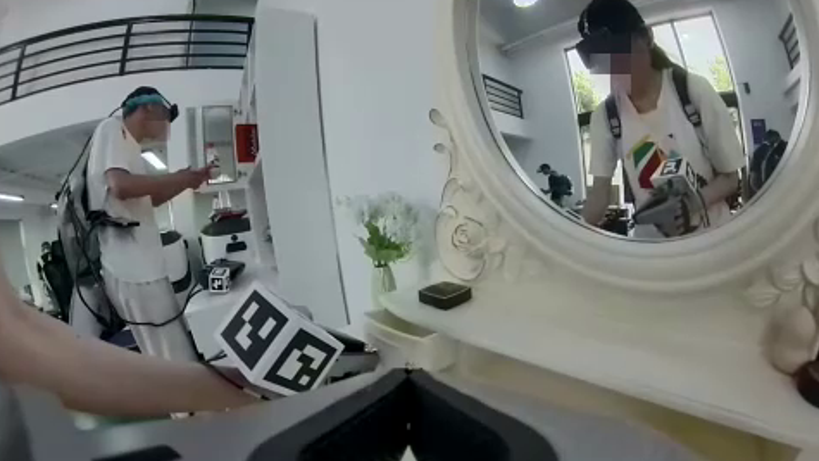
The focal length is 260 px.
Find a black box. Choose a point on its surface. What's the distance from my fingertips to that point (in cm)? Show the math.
Where the fingertips would meet: at (391, 366), depth ~ 10.7 cm
Black box: at (445, 294), depth ~ 38.8 cm
Ahead = object depth - fingertip depth = 38.8 - 10.7 = 28.1 cm
Right of the fingertips ~ 6.5 cm
Down from the fingertips ~ 2.4 cm
Distance = sqrt(ahead**2 + right**2 + down**2) = sqrt(28.1**2 + 6.5**2 + 2.4**2) = 28.9 cm
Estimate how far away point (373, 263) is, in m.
0.55
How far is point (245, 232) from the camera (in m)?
1.98
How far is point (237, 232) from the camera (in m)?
1.94
